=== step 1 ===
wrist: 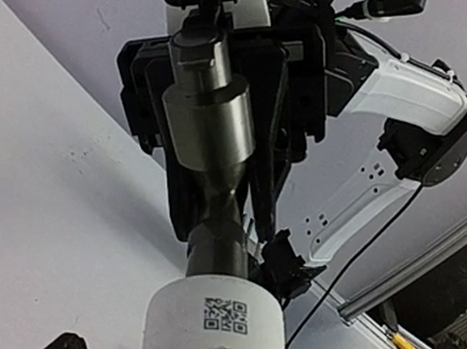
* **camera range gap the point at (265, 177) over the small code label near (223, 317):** 0.053 m
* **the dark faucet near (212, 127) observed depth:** 0.142 m
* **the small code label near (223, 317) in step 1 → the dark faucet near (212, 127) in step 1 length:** 0.062 m
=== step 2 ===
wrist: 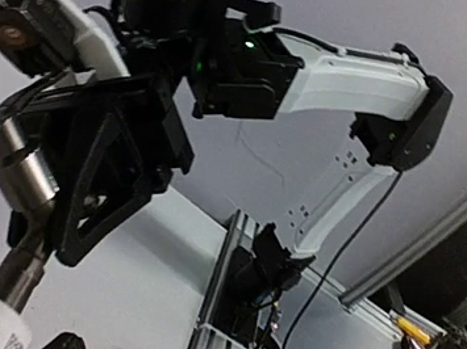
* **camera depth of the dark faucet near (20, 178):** 0.183 m
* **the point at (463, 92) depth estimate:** 0.684 m
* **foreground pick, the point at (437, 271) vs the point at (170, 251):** the point at (170, 251)
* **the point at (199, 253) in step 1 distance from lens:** 0.137 m
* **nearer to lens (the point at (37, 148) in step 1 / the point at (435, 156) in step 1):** the point at (435, 156) in step 1
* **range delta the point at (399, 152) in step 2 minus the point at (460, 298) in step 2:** -1.154 m
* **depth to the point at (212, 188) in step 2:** 0.858 m
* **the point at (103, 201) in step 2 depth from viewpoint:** 0.236 m
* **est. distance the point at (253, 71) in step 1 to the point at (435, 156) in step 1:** 0.368 m
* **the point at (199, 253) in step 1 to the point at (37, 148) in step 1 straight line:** 0.534 m
